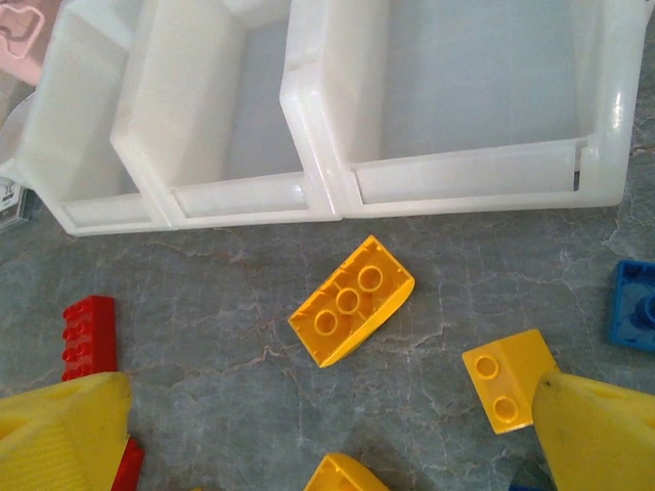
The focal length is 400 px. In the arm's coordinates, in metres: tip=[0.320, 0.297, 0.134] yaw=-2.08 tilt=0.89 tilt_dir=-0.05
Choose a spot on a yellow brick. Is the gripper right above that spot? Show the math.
Yellow brick: pixel (351, 300)
Where the gripper would land: (449, 381)
Offset right in the picture ~ -0.041 m
Offset up in the picture ~ 0.039 m
Picture right, in the arm's axes = (cos(yaw), sin(yaw)) = (cos(-2.08), sin(-2.08)) = (-0.487, -0.873)
Picture up, in the arm's axes = (-sin(yaw), cos(yaw)) = (0.873, -0.487)
Move = offset right * picture right + offset up * picture up = -0.041 * (-0.487, -0.873) + 0.039 * (0.873, -0.487) = (0.054, 0.017) m
New position = tip + move = (0.320, 0.297) + (0.054, 0.017) = (0.374, 0.314) m
Length of the move = sqrt(0.054**2 + 0.017**2) = 0.057 m
Lined up (within 0.02 m)? 0.057 >= 0.02, so no
